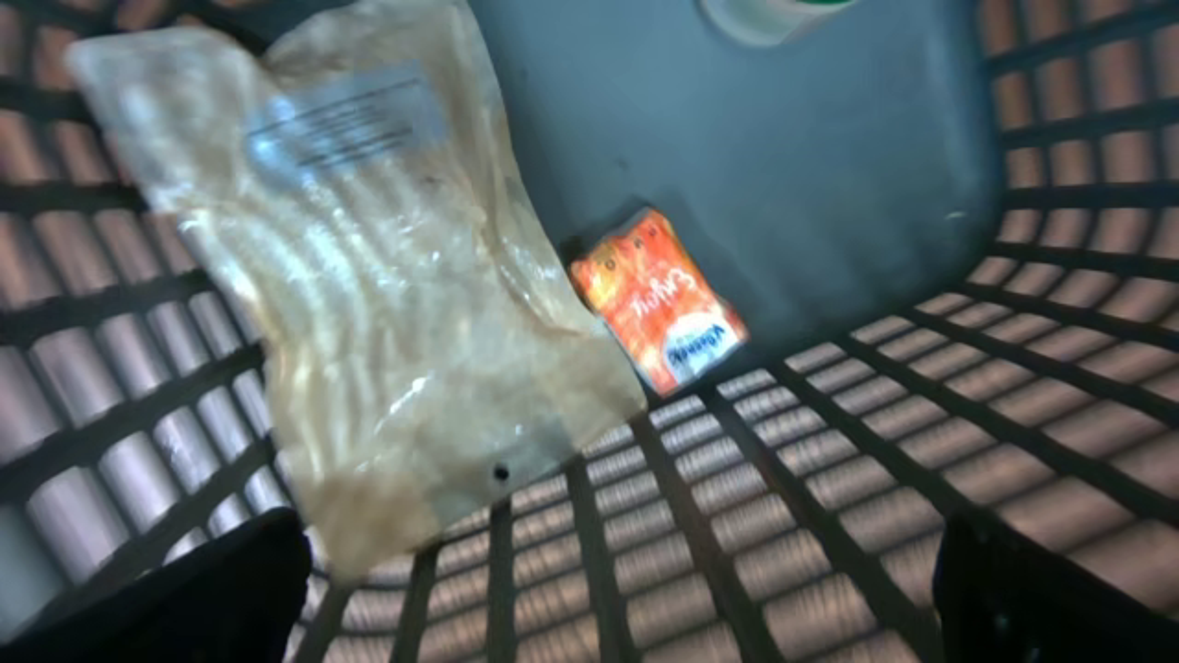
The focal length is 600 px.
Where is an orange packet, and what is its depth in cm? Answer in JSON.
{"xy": [658, 302], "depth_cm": 27.5}
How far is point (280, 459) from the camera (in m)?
0.245
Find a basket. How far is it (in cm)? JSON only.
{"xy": [1032, 369], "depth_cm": 22.2}
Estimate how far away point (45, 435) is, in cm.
15.5
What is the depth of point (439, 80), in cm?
25.0
